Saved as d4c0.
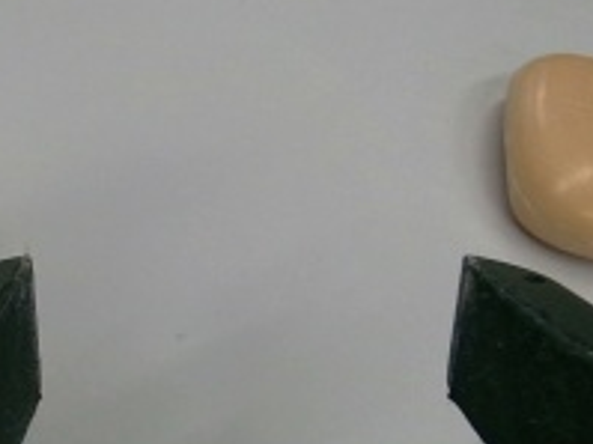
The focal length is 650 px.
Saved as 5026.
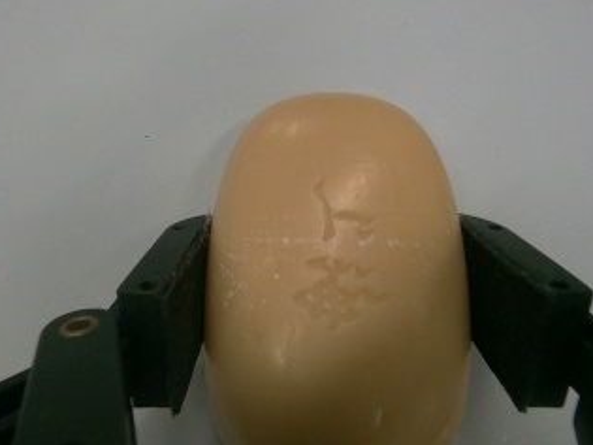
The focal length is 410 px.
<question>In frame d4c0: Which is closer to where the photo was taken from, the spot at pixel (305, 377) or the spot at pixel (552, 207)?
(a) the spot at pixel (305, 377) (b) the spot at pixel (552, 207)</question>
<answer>a</answer>
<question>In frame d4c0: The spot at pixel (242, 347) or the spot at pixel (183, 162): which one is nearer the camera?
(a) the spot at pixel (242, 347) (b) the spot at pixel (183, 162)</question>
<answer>a</answer>
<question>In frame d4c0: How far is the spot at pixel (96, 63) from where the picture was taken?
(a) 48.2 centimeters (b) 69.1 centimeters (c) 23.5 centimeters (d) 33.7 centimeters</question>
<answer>c</answer>
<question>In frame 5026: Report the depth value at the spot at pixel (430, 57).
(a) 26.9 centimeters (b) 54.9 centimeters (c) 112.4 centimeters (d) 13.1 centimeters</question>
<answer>d</answer>
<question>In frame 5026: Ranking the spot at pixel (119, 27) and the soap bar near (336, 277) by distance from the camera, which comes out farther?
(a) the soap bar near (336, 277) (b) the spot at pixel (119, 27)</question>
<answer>b</answer>
